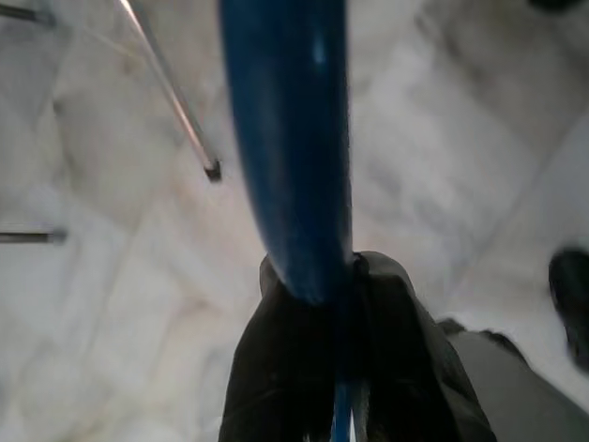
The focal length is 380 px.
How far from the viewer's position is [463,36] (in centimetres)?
62.3

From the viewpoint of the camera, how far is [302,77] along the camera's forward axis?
0.06m

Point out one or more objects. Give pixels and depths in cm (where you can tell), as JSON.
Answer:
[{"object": "blue hanger", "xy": [289, 138]}, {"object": "marble floor", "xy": [107, 306], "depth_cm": 79.8}]

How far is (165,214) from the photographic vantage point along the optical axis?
759mm

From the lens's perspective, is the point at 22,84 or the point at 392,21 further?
the point at 22,84

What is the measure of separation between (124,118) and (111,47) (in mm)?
163

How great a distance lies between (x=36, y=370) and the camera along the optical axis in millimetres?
838

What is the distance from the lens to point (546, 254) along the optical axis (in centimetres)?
59.2

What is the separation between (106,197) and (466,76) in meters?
0.73

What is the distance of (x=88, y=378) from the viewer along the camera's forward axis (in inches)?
31.94

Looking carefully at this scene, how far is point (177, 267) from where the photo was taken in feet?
2.45

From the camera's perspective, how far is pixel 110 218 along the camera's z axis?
31.57 inches

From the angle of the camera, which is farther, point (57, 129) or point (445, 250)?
point (57, 129)

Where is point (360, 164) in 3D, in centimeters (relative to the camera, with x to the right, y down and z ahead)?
(11.4, -9.7, 65.9)

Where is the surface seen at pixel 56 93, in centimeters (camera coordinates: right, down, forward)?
(-53.1, -28.4, 84.5)

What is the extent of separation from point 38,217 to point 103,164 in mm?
197

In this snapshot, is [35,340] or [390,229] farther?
[35,340]

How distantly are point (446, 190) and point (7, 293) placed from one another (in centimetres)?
95.0
